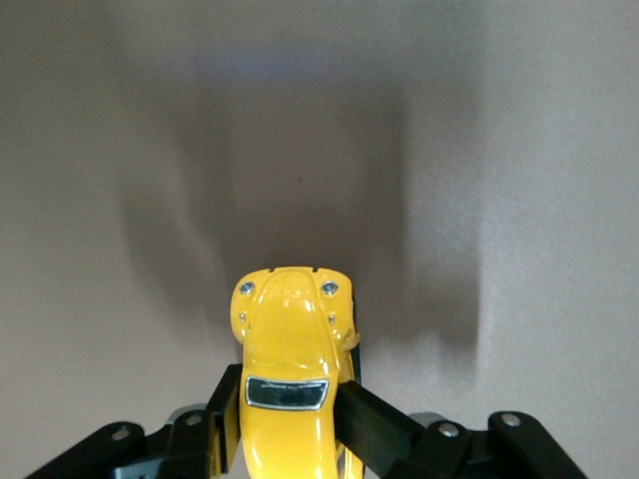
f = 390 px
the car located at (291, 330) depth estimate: 0.133 m
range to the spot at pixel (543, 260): 0.136 m
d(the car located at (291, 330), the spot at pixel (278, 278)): 0.019 m
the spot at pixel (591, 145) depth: 0.126 m
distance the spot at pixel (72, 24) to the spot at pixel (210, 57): 0.056 m
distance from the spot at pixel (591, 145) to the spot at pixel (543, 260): 0.041 m
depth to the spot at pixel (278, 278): 0.139 m
